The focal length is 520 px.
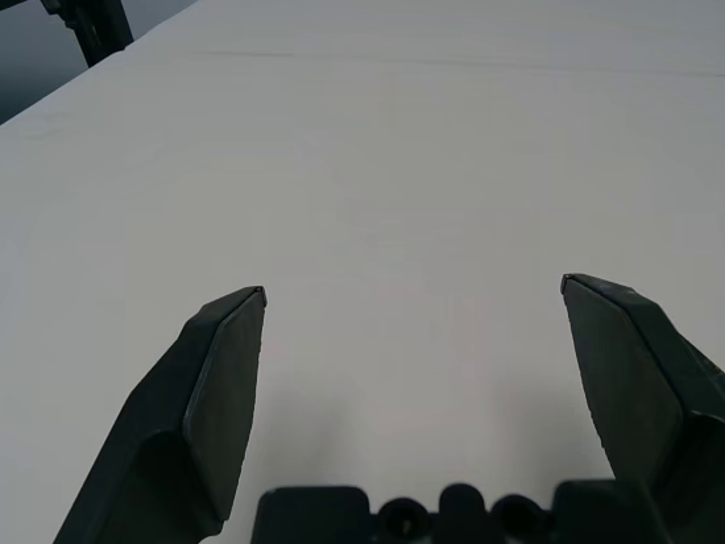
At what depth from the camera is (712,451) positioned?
0.072 metres

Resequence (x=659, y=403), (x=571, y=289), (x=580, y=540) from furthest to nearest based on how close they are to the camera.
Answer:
(x=571, y=289)
(x=659, y=403)
(x=580, y=540)

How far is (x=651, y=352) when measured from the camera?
8.3 cm

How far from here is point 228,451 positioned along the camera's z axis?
9.5 cm

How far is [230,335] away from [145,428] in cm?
2.7

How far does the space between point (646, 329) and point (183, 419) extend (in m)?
0.078

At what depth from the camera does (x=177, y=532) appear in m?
0.082

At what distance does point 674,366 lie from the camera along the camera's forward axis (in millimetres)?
80

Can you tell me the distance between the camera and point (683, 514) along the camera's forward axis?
3.03 inches

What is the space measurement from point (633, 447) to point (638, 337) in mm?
19

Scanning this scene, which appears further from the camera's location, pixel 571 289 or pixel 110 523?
pixel 571 289

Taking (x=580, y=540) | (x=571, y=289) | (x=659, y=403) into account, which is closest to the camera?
(x=580, y=540)

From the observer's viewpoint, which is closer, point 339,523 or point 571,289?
point 339,523

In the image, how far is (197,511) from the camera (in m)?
0.086

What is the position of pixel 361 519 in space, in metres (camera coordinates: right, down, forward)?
(0.000, 0.030, 0.061)

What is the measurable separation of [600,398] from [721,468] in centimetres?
3.2

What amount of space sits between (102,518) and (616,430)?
8.5cm

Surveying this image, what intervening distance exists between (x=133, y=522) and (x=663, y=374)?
3.18 inches

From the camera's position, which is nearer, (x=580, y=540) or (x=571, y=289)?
(x=580, y=540)

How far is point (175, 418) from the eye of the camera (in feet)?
0.255

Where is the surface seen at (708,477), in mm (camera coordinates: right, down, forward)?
(50, 30, 72)

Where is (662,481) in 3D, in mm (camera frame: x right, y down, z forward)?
(47, 33, 79)

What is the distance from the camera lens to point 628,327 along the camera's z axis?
0.091 meters
